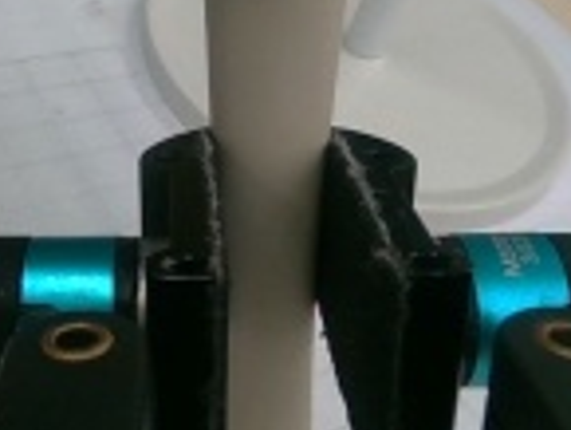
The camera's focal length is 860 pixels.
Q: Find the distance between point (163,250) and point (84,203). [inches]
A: 9.1 in.
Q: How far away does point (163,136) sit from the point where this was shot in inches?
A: 13.6 in.
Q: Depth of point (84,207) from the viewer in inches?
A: 12.1 in.
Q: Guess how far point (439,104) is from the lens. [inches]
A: 15.6 in.
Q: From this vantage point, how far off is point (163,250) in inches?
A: 3.3 in.
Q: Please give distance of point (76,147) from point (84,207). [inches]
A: 1.2 in.
